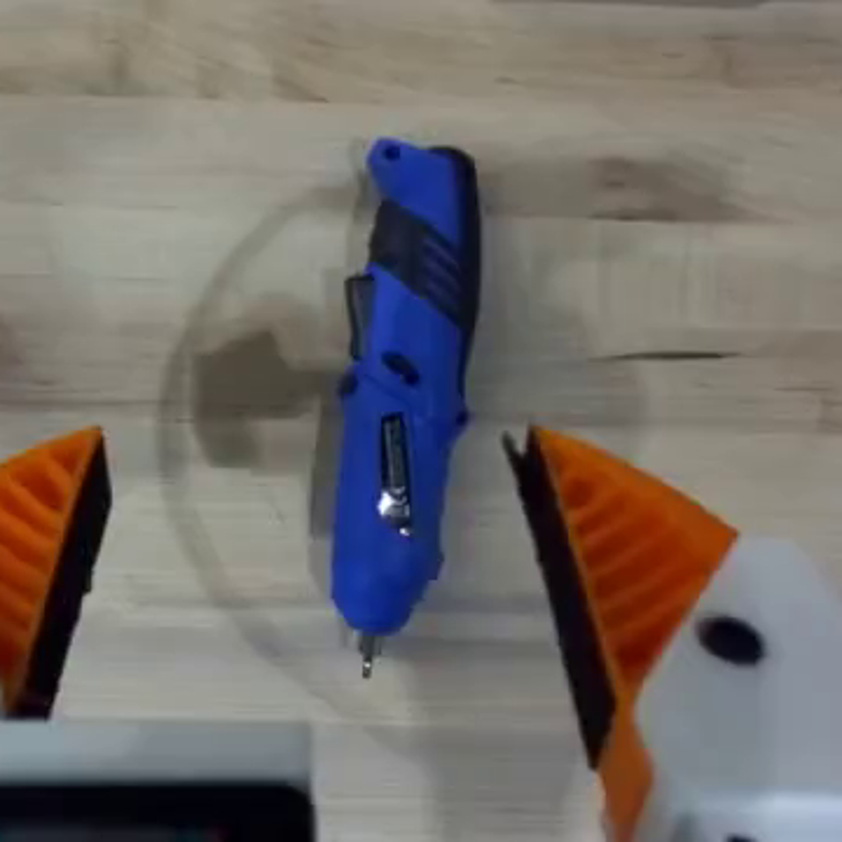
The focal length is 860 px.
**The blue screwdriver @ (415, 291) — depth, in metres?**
About 0.340 metres.

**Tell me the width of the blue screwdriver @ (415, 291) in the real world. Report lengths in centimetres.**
I'd put it at 5.1 centimetres.

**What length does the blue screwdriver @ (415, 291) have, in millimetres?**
It comes to about 198 millimetres.

